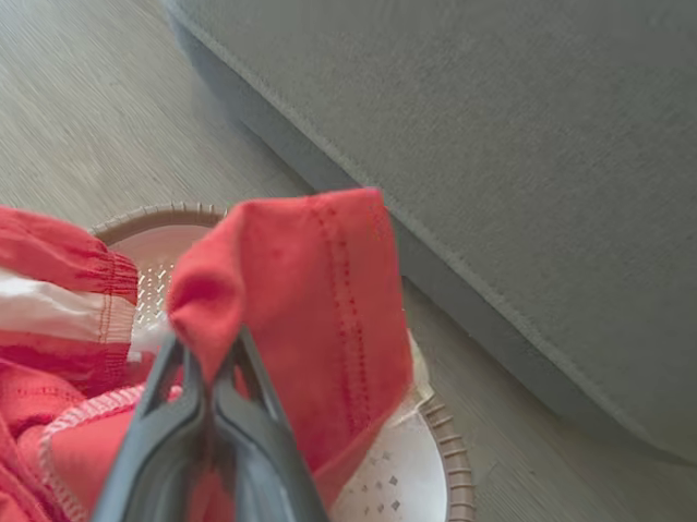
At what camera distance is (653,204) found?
29.1cm

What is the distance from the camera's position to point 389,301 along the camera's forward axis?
0.401ft

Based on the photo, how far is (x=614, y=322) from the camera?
13.20 inches

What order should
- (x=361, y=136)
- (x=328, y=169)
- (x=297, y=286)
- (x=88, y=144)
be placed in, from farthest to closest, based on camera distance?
(x=88, y=144) > (x=328, y=169) > (x=361, y=136) > (x=297, y=286)

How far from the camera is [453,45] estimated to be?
0.30 metres

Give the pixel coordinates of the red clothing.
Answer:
(291, 295)

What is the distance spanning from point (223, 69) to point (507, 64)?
0.23 metres

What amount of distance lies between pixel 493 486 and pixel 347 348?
0.38m

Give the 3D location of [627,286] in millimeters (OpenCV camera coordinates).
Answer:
(144, 14, 320)

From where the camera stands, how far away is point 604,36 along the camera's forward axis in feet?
0.88

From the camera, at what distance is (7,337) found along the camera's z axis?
0.20 metres

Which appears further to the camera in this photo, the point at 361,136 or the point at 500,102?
the point at 361,136

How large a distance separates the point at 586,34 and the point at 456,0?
0.210 feet

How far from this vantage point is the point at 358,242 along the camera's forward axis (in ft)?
0.38

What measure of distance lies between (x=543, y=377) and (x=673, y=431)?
0.249 ft

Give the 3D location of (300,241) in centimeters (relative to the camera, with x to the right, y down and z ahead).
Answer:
(-1.0, -0.4, 11.1)

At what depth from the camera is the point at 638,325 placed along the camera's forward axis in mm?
327

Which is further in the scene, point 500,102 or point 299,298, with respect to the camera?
point 500,102

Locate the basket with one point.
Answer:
(435, 504)
